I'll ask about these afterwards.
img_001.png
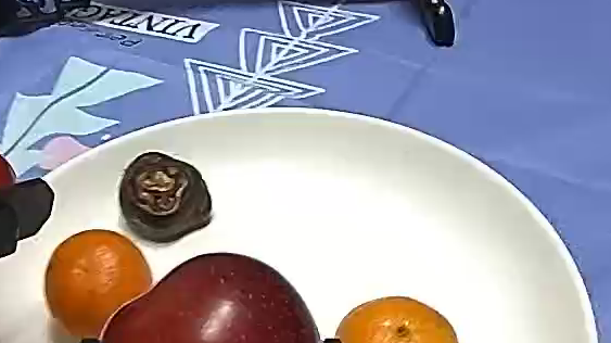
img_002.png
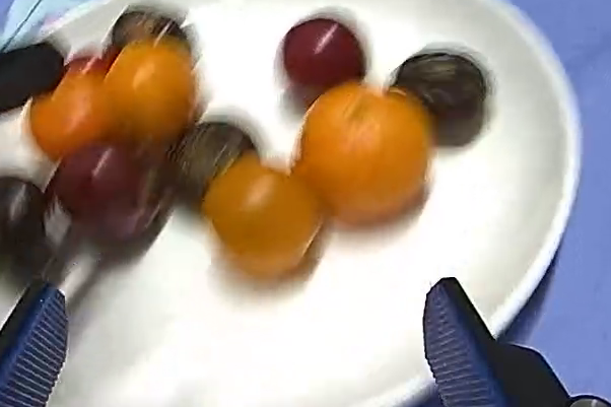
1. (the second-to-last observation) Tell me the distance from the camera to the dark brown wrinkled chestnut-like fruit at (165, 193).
30.5 cm
